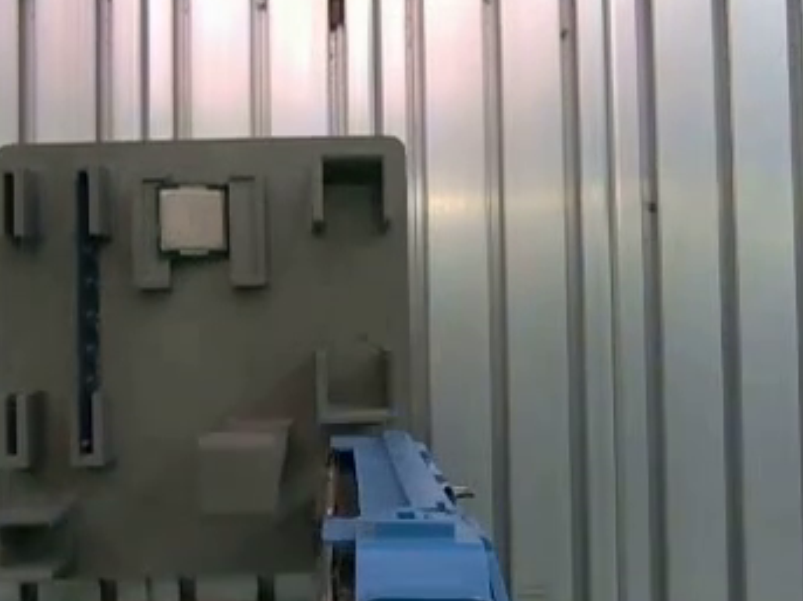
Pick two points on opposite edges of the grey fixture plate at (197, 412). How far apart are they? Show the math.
Actual size ≈ 21.7 cm
Edges: (196, 141), (196, 578)
Size in the image = 578 - 141 = 437 px
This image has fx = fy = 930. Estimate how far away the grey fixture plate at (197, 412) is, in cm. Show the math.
Depth = focal length * actual size / size in the image = 930 * 21.7 / 437 = 46.2 cm
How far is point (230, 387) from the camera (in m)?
0.46
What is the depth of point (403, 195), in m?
0.47
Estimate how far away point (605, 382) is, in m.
0.47
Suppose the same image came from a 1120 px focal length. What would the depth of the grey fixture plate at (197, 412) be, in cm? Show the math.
Depth = focal length * actual size / size in the image = 1120 * 21.7 / 437 = 55.6 cm
